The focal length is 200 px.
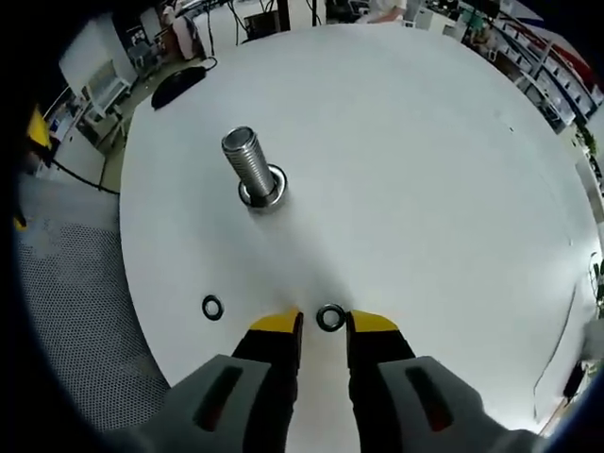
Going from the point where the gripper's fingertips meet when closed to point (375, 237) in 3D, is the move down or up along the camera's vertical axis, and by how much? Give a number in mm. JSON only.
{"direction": "up", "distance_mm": 47}

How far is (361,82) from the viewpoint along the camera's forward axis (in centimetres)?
20.5

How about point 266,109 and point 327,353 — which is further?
point 266,109

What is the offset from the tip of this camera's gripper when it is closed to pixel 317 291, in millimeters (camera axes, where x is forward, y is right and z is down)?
(1, -10, -11)

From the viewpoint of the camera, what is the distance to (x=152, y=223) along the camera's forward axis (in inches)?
5.87

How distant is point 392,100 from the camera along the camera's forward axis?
19.2 cm

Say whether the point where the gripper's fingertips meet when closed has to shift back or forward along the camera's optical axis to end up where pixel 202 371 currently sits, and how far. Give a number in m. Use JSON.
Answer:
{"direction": "back", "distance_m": 0.082}

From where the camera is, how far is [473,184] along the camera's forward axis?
15.5 centimetres

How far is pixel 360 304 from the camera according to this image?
125 mm

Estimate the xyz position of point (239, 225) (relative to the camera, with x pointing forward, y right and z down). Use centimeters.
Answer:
(14.5, -5.9, 0.0)

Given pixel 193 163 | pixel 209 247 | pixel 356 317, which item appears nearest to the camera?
pixel 356 317

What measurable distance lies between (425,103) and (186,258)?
31.4cm

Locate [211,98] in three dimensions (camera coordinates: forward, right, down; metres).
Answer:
(0.207, -0.144, -0.176)

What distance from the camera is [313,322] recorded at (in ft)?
0.401

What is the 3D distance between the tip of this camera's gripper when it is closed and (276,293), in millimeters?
39

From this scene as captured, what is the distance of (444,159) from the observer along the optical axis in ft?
0.536

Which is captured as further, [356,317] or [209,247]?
[209,247]

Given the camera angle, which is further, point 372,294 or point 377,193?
point 377,193

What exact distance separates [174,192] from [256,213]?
9.8cm

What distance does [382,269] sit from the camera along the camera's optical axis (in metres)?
0.133

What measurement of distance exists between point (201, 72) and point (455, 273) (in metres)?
0.453

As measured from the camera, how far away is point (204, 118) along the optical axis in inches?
7.55

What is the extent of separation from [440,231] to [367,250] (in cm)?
6.6

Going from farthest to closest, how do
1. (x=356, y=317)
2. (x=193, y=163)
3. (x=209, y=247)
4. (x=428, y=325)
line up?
(x=193, y=163) > (x=209, y=247) > (x=428, y=325) > (x=356, y=317)

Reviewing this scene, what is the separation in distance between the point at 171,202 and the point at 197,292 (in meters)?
0.092

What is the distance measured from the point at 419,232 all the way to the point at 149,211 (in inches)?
9.99

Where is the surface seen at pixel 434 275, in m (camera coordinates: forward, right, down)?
(0.129, 0.090, 0.038)
